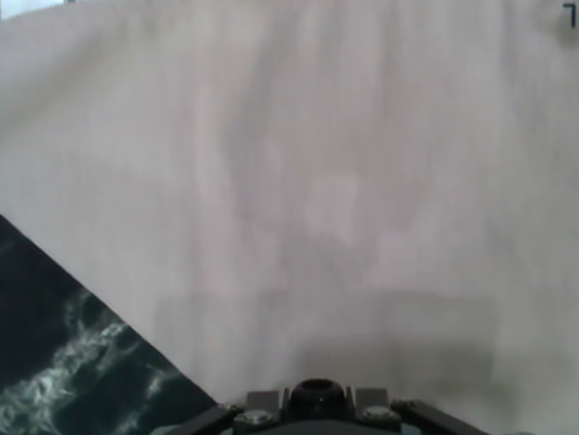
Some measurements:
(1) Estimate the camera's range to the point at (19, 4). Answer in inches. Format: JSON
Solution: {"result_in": 12}
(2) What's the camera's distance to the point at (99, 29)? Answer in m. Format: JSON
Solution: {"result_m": 0.30}
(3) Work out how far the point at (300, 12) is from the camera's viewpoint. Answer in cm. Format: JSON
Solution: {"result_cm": 30}
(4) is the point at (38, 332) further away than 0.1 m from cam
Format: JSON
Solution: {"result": true}
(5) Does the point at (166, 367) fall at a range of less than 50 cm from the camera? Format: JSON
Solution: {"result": true}
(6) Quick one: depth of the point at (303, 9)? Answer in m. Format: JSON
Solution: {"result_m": 0.30}
